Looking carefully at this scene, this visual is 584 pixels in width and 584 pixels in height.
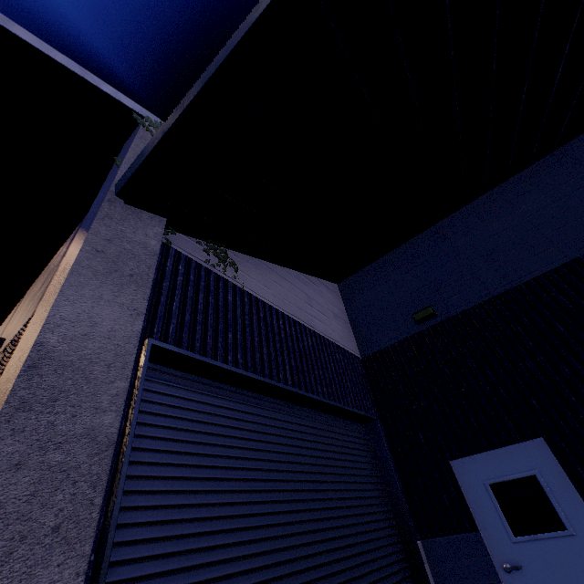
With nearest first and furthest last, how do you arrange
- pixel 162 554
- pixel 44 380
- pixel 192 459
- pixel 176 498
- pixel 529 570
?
1. pixel 44 380
2. pixel 162 554
3. pixel 176 498
4. pixel 192 459
5. pixel 529 570

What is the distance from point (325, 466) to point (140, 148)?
5388 mm

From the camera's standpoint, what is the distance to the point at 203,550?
8.28 feet

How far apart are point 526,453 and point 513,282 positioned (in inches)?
122

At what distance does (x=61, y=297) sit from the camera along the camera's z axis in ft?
7.57

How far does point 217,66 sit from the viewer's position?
2584 mm

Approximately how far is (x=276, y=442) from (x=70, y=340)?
272 centimetres

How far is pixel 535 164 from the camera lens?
21.7ft

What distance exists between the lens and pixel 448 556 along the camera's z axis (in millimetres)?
4750

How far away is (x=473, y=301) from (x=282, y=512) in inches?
213

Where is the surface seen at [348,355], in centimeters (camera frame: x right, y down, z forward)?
(130, 147, 675)

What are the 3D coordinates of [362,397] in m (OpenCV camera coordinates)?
(1.50, 2.24, 6.21)

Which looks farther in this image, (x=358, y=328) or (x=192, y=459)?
(x=358, y=328)

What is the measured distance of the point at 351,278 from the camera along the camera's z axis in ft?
28.4

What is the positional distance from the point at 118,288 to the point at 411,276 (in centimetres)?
661

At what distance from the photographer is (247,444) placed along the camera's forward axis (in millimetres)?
3467

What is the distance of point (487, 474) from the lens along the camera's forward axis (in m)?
4.94

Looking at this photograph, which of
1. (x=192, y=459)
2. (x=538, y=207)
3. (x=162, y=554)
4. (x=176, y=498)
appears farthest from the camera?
(x=538, y=207)

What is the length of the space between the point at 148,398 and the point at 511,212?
780 centimetres

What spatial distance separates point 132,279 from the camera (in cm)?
292

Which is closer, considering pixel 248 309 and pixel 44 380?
pixel 44 380

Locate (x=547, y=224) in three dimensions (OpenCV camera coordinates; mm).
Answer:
(5198, -1381, 5930)
